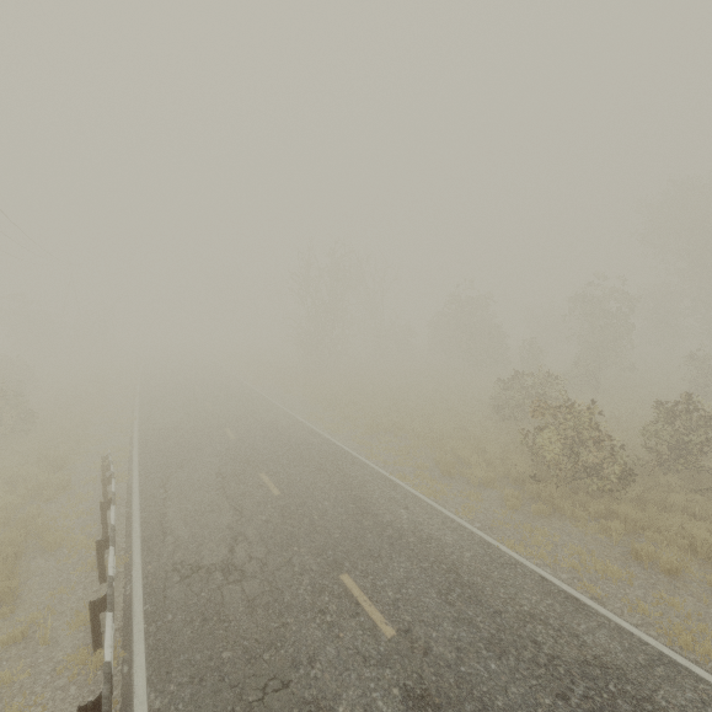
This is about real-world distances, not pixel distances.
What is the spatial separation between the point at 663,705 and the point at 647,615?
2.06m

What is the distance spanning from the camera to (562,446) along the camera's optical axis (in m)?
11.2

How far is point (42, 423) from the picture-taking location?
65.3 ft

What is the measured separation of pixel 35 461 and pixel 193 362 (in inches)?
1120

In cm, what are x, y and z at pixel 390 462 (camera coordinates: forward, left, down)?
(1432, -126, 388)

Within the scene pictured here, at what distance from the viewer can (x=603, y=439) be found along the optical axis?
10.7 metres

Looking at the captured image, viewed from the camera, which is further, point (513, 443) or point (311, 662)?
point (513, 443)

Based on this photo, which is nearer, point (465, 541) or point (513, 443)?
point (465, 541)

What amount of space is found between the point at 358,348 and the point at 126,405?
30169 mm

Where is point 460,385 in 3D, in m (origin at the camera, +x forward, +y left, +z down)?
(26.22, -7.00, 1.98)

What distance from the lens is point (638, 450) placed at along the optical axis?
574 inches

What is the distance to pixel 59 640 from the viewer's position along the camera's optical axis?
7.12 m

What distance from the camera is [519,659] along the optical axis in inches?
241

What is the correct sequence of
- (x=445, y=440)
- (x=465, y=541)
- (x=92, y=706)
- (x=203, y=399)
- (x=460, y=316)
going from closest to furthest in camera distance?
(x=92, y=706) < (x=465, y=541) < (x=445, y=440) < (x=203, y=399) < (x=460, y=316)

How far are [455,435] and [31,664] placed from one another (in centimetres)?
1432

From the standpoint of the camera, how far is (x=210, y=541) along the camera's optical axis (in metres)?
9.50

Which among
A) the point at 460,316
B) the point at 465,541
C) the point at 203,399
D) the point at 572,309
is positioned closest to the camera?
the point at 465,541

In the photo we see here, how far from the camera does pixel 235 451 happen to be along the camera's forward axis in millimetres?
15254

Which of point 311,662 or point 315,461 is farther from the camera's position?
point 315,461

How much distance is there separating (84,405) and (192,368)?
13871 mm
